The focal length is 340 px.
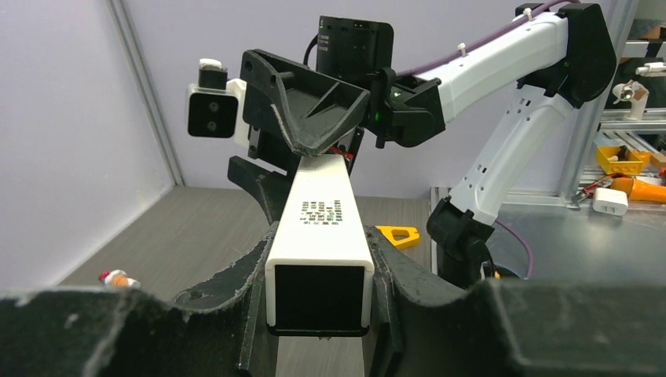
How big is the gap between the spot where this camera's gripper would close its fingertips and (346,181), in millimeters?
26

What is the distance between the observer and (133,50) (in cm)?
81.8

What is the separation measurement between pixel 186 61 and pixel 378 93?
2.157ft

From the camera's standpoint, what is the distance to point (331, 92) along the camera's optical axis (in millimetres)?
227

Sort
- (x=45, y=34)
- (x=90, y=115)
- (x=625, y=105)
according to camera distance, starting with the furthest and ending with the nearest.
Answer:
(x=625, y=105), (x=90, y=115), (x=45, y=34)

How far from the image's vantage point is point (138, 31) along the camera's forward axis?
0.802 meters

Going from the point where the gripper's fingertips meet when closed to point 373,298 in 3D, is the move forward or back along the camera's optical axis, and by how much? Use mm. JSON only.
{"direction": "back", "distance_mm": 58}

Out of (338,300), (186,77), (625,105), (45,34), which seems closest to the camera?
(338,300)

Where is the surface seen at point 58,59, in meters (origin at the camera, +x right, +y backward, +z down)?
(-0.550, -0.672, -0.261)

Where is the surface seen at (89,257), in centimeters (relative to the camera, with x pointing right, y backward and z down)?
(-52.2, -71.8, 14.5)

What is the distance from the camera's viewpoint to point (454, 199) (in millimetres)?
505

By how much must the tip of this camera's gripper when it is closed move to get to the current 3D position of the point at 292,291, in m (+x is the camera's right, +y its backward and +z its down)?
(-0.008, 0.058, 0.009)

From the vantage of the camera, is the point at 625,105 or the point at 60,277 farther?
the point at 625,105

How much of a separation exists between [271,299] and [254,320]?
1.7cm

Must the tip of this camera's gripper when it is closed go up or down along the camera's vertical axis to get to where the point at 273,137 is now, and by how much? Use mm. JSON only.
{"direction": "up", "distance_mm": 63}

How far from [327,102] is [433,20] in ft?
1.799

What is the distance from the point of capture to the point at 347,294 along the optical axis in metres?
0.091

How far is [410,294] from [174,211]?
2.905 ft

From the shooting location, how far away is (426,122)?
351mm

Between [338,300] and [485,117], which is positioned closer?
[338,300]

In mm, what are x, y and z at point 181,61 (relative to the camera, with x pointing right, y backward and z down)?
(-366, -816, -310)

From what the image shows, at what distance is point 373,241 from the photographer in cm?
11.6

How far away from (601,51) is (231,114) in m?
0.435

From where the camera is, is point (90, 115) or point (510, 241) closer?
point (510, 241)

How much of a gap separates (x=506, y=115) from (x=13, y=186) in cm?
84.0

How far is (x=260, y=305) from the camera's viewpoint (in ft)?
0.273

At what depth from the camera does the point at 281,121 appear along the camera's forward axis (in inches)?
7.98
